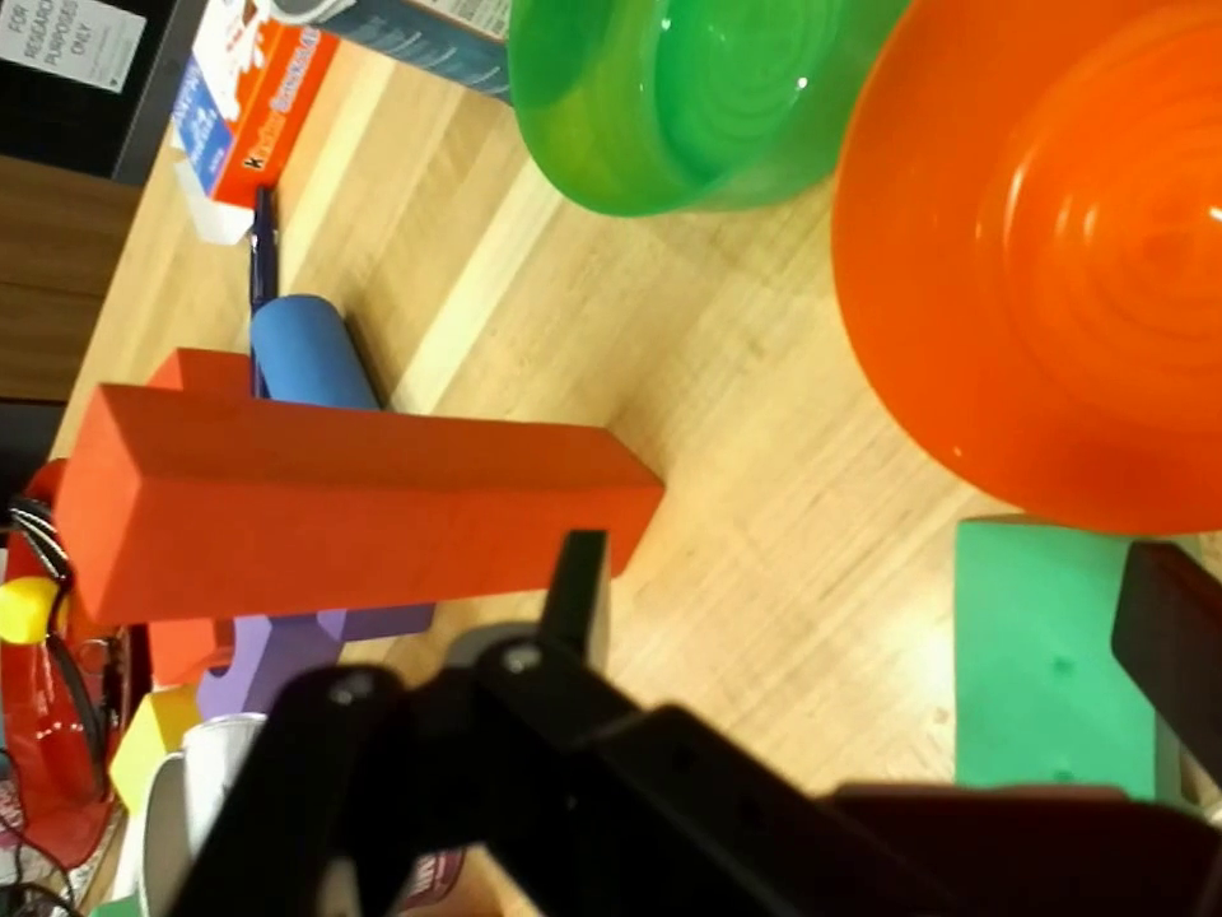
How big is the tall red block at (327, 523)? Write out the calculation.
True size ≈ 14.9 cm
Edges: (57, 499), (632, 550)
Size in pixels = sqrt((632 - 57)^2 + (550 - 499)^2) = 577 px
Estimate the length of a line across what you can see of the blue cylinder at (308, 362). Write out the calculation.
True size ≈ 3.6 cm
Edges: (267, 380), (352, 343)
Size in pixels = sqrt((352 - 267)^2 + (380 - 343)^2) = 93 px
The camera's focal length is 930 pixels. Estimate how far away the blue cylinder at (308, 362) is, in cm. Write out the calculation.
Depth = focal length * true size / size in pixels = 930 * 3.6 / 93 = 36.0 cm
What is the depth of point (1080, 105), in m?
0.203
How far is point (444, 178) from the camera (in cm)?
37.2
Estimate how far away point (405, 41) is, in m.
0.284
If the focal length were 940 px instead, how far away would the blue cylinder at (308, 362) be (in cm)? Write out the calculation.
Depth = focal length * true size / size in pixels = 940 * 3.6 / 93 = 36.4 cm
